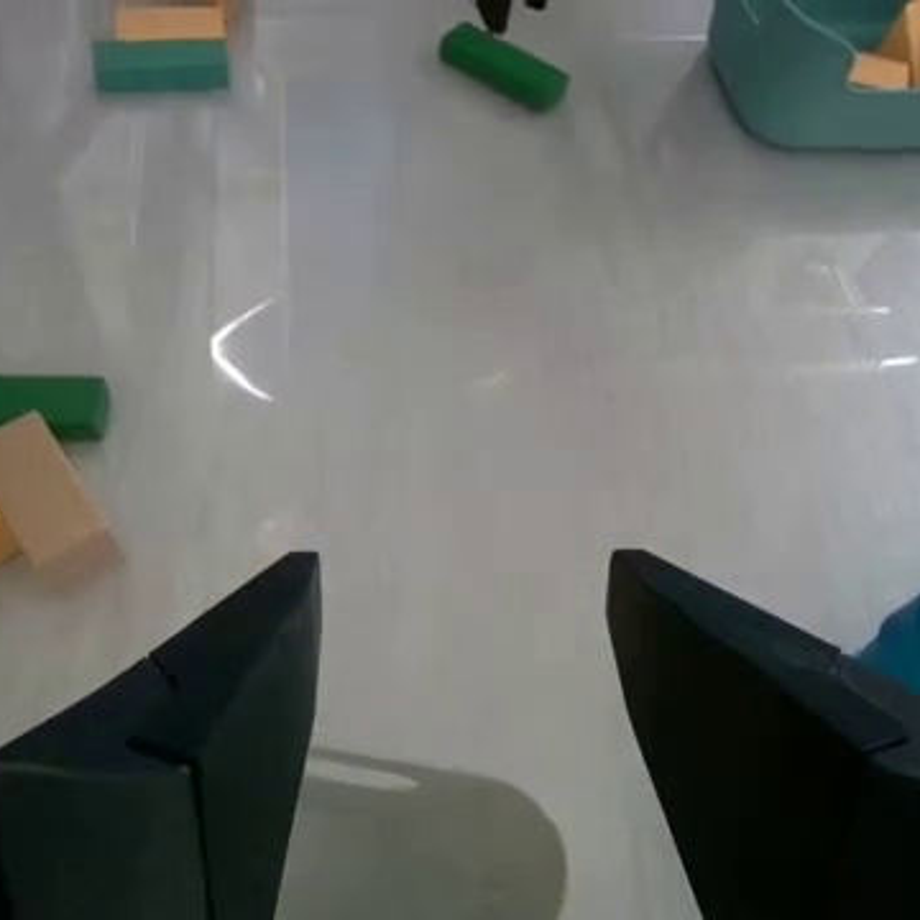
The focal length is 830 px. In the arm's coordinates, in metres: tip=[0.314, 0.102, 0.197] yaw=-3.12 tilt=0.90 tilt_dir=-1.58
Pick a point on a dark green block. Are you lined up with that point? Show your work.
Dark green block: at (476, 52)
Spot straight below the gripper: (416, 815)
Error right in the picture ≈ 0.037 m
Error up in the picture ≈ 0.404 m
Picture right, in the arm's axes = (cos(yaw), sin(yaw)) = (cos(-3.12), sin(-3.12)) = (-1.000, -0.022)
Picture up, in the arm's axes = (-sin(yaw), cos(yaw)) = (0.022, -1.000)
Move = error right * picture right + error up * picture up = 0.037 * (-1.000, -0.022) + 0.404 * (0.022, -1.000) = (-0.028, -0.405) m
New position = tip + move = (0.314, 0.102) + (-0.028, -0.405) = (0.286, -0.303) m
Length of the move = sqrt((-0.028)^2 + (-0.405)^2) = 0.406 m
Lined up (within 0.02 m)? 0.406 >= 0.02, so no
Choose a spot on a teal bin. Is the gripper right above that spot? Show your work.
Teal bin: at (783, 42)
Spot straight below the gripper: (416, 815)
Error right in the picture ≈ 0.191 m
Error up in the picture ≈ 0.363 m
Picture right, in the arm's axes = (cos(yaw), sin(yaw)) = (cos(-3.12), sin(-3.12)) = (-1.000, -0.022)
Picture up, in the arm's axes = (-sin(yaw), cos(yaw)) = (0.022, -1.000)
Move = error right * picture right + error up * picture up = 0.191 * (-1.000, -0.022) + 0.363 * (0.022, -1.000) = (-0.183, -0.367) m
New position = tip + move = (0.314, 0.102) + (-0.183, -0.367) = (0.131, -0.265) m
Length of the move = sqrt((-0.183)^2 + (-0.367)^2) = 0.410 m
Lined up (within 0.02 m)? 0.410 >= 0.02, so no
